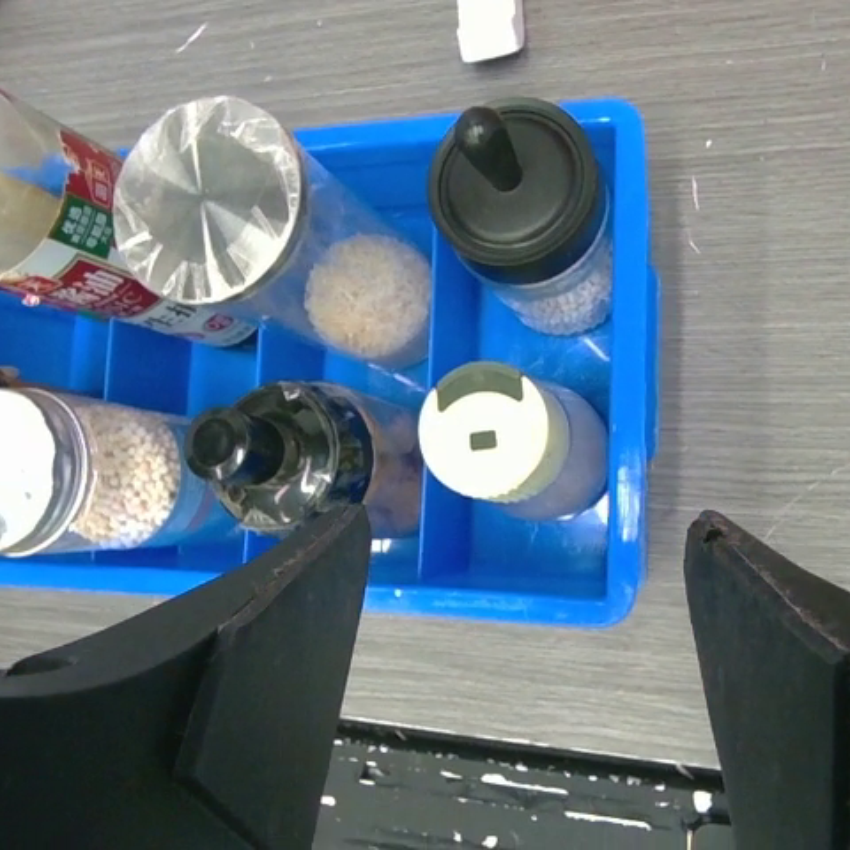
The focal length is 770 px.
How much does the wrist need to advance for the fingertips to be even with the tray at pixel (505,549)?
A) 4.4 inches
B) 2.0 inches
A)
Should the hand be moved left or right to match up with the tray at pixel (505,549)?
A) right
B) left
B)
